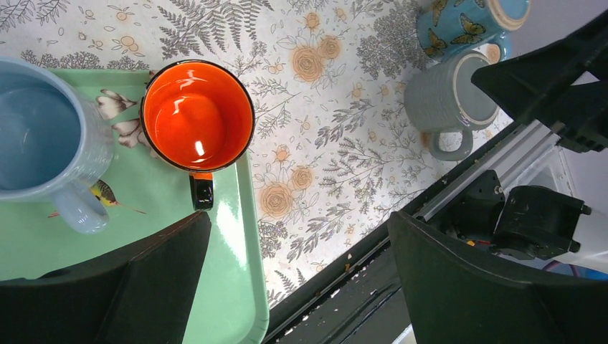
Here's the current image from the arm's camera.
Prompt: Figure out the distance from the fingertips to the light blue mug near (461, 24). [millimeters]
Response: 385mm

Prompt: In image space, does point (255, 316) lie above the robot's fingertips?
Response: no

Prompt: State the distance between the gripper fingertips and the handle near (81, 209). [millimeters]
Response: 172mm

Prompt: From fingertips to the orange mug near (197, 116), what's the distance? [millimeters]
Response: 216mm

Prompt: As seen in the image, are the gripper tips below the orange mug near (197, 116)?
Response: yes

